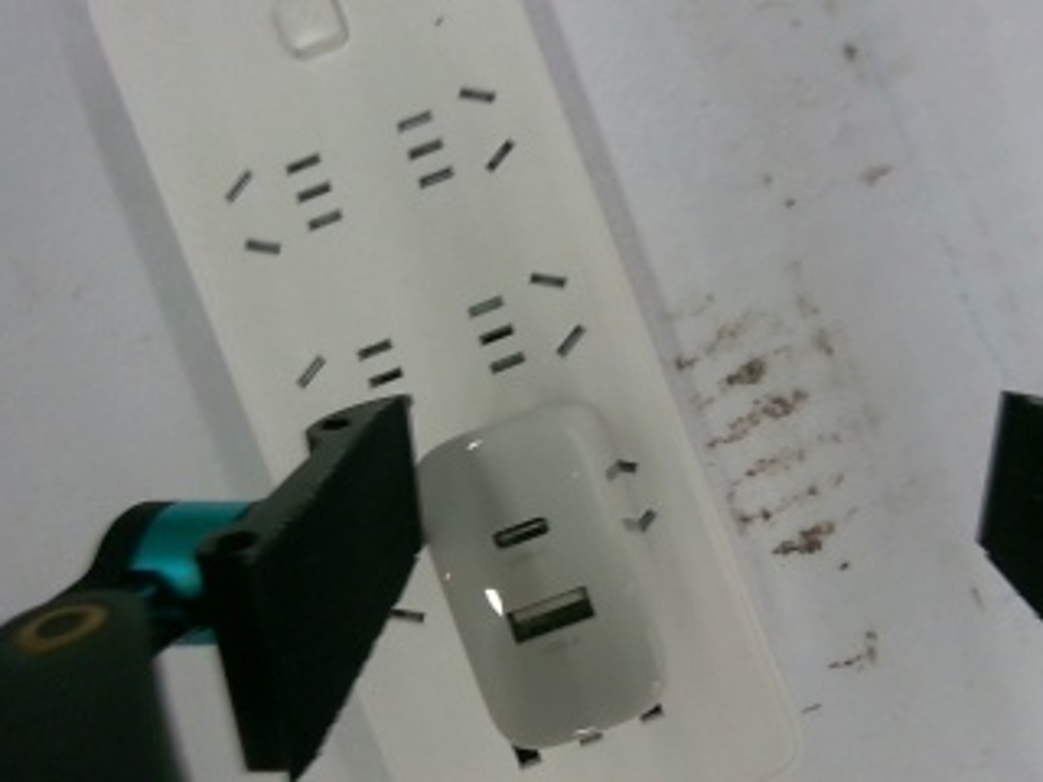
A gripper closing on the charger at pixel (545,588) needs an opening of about 4 centimetres.
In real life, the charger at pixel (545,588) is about 6 centimetres long.
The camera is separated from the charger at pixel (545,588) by 13 centimetres.
